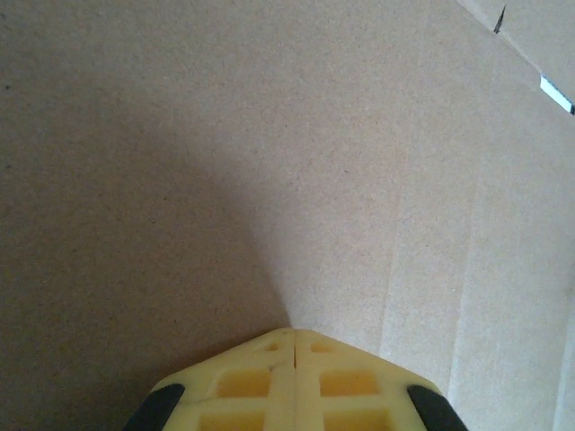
Operator: Does the camera see point (466, 354) from a shorter distance than point (252, 129)?
A) No
B) Yes
Robot: A) No
Operator: distance from camera to point (441, 127)?
A) 6.8 cm
B) 3.6 cm
C) 12.8 cm
D) 1.9 cm
Robot: C) 12.8 cm
Operator: Point (458, 212) is less than 8 cm from camera, true?
A) Yes
B) No
Robot: B) No
Operator: What's the range from the camera to point (75, 406)?
A) 22.6 cm
B) 12.3 cm
C) 3.6 cm
D) 6.6 cm
Robot: D) 6.6 cm
Operator: Along the viewing direction, how far away is point (143, 389)?
A) 4.4 cm
B) 7.4 cm
Robot: B) 7.4 cm
Operator: Can you tell how far point (266, 242) is from the camera?
A) 8.8 cm
B) 24.5 cm
C) 14.7 cm
Robot: A) 8.8 cm
Operator: Length of the straight line joining point (75, 406) and point (466, 354)?
A) 63.6 cm
B) 39.5 cm
C) 15.3 cm
D) 24.6 cm
Robot: C) 15.3 cm
